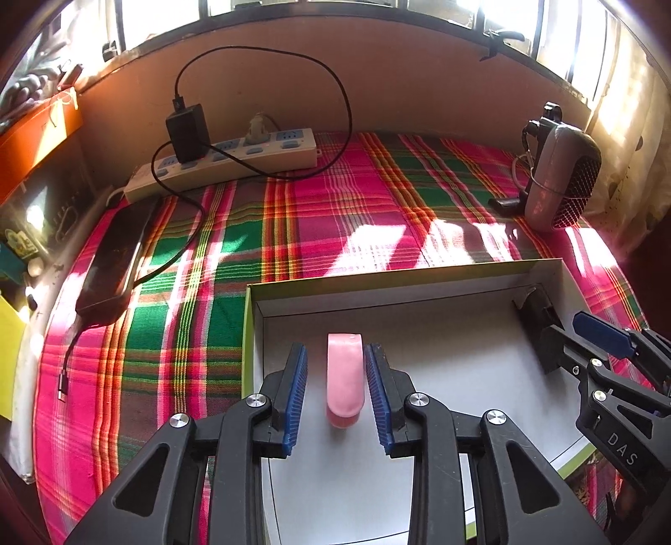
How far off is pixel [339, 184] from whoever took this picture?
=> 25.4 cm.
How far off is pixel [191, 269] from whoever took this picture?
=> 18.5 cm.
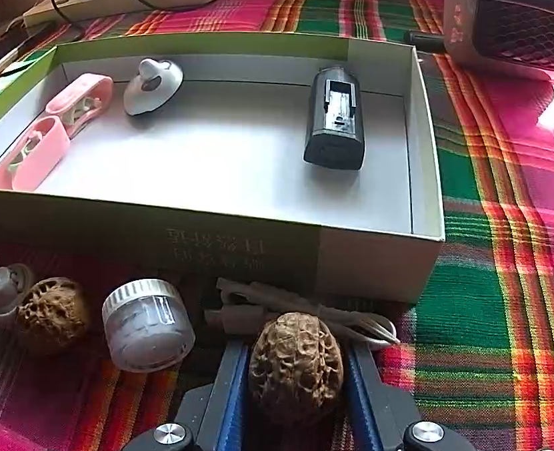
How far off is pixel [105, 234] from whoever took this picture?
=> 14.2 cm.
How far off is pixel [389, 1] from whoever took this picture?
=> 39.1 cm.
